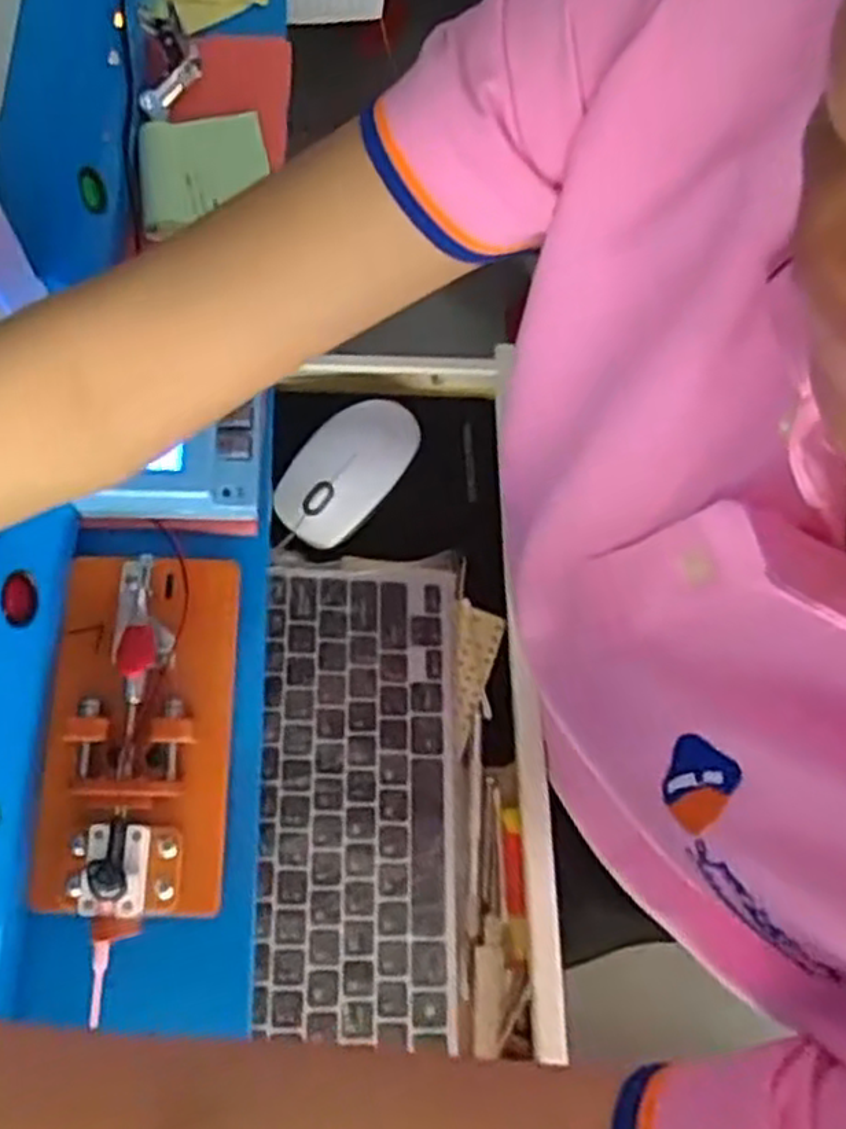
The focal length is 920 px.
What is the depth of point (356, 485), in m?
0.559
